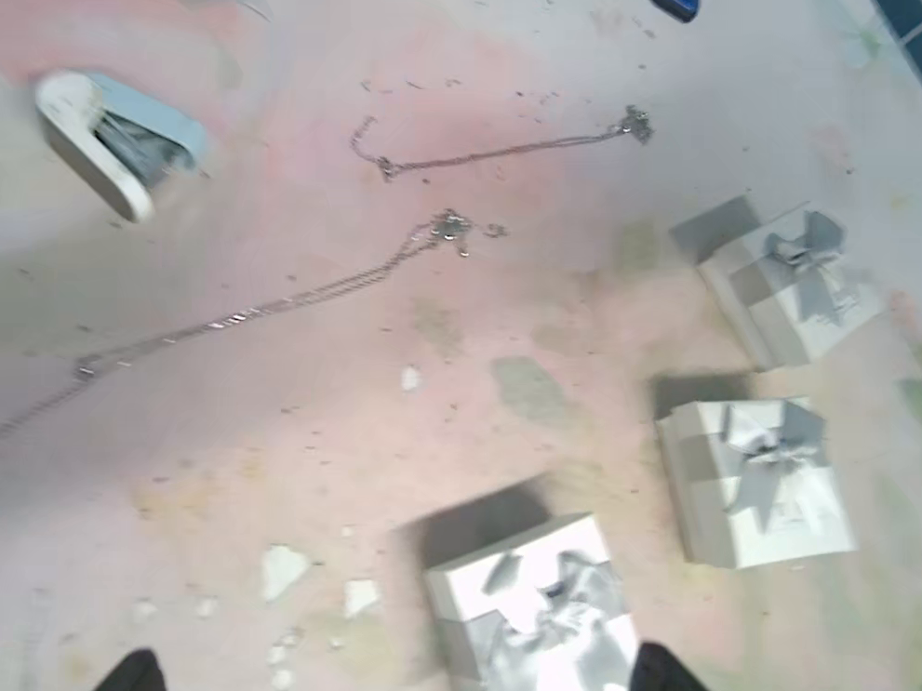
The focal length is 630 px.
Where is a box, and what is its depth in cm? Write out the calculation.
Location: (529, 603)
Opposite edges: (451, 680), (632, 620)
Apparent size = sqrt((632 - 451)**2 + (680 - 620)**2) = 191 px
Actual size ~ 7.8 cm
Distance = focal length * actual size / apparent size = 630 * 7.8 / 191 = 25.7 cm
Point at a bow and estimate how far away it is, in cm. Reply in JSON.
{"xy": [827, 297], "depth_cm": 35.5}
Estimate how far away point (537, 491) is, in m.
0.303
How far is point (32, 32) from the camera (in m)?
0.302
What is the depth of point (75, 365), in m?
0.258
